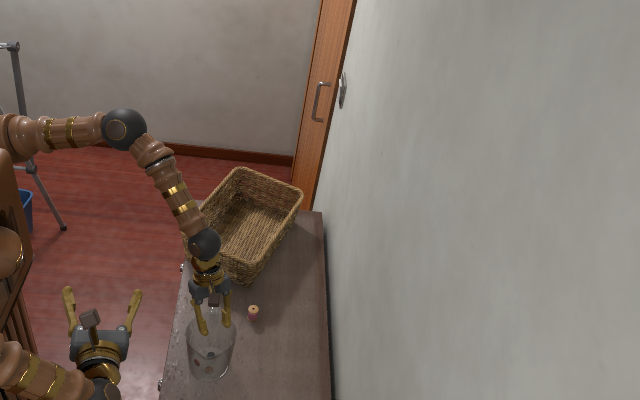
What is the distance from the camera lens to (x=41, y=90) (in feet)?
10.12

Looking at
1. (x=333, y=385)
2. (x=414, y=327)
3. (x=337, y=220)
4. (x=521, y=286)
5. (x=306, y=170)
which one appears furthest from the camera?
(x=306, y=170)

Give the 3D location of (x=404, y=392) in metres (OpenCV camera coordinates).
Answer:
(0.135, 0.307, 0.926)

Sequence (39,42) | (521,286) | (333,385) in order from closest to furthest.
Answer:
(521,286) → (333,385) → (39,42)

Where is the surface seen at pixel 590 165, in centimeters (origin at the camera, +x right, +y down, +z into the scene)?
(22.7, -2.9, 48.8)

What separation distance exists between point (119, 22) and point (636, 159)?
282.5 cm

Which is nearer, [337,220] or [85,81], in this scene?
[337,220]

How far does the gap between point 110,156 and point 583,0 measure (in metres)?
3.11

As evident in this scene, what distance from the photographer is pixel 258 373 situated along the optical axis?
57.99 inches

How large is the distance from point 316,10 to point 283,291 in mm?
1657

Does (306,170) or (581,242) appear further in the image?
(306,170)

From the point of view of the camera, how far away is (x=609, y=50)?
1.566 feet

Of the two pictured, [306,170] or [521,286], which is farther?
[306,170]

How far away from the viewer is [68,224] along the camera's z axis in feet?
9.43

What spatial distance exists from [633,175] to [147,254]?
2.63 meters

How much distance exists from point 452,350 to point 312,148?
180.2 cm

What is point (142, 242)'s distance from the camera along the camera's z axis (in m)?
2.87

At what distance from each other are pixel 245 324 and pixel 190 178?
5.999 ft

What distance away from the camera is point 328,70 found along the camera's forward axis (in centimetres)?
221.1

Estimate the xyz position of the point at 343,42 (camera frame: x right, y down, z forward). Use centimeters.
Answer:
(7.5, -50.3, 185.6)

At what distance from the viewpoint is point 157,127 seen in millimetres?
3269

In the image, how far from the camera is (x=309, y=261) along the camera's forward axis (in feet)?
5.83

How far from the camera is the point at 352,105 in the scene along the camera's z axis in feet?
5.44
